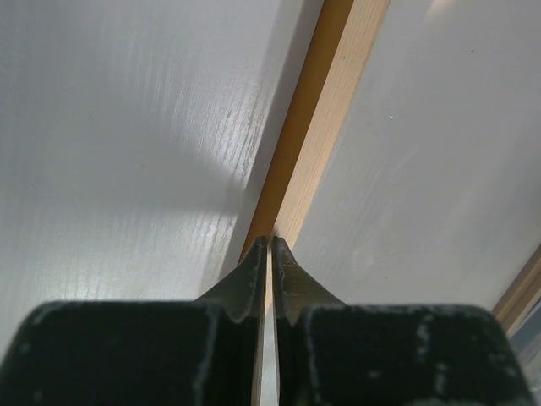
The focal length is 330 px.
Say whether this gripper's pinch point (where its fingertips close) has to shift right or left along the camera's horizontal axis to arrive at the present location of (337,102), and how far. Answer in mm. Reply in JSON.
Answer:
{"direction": "right", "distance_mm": 29}

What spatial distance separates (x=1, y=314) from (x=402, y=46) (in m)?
0.202

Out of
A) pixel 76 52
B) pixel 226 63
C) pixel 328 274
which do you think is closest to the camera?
pixel 76 52

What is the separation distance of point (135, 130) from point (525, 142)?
245 millimetres

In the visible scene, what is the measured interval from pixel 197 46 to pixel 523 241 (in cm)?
31.9

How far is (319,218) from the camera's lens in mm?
175

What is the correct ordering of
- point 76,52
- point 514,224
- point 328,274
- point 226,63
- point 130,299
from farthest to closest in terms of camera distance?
point 514,224, point 328,274, point 130,299, point 226,63, point 76,52

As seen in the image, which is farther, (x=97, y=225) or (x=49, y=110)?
(x=97, y=225)

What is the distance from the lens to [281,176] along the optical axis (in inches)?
5.59

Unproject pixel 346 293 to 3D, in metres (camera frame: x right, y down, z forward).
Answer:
(0.050, 0.059, 0.216)

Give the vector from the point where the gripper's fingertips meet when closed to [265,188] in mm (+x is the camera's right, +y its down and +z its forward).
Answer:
(0, -26, 2)

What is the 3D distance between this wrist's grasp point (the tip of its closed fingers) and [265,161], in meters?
0.038

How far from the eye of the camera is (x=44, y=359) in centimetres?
3.0

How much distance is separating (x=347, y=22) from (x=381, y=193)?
0.097 metres

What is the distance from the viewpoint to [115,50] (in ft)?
0.341

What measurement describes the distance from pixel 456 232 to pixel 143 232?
21.5 cm

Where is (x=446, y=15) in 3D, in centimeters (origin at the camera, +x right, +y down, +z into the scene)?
(8.2, -8.9, 15.0)

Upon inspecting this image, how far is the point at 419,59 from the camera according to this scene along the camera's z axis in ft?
0.506

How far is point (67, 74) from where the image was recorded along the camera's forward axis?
0.333 feet

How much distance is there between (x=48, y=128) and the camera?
105 mm

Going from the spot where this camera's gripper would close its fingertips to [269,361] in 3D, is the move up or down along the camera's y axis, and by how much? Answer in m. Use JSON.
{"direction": "down", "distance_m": 0.086}

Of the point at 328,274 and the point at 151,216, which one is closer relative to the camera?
the point at 151,216

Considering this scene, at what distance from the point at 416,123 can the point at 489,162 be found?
0.266ft

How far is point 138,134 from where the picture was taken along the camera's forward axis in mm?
118

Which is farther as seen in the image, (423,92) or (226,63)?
(423,92)

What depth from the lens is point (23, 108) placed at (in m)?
0.100

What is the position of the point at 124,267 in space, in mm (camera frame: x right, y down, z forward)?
(-63, 27, 140)
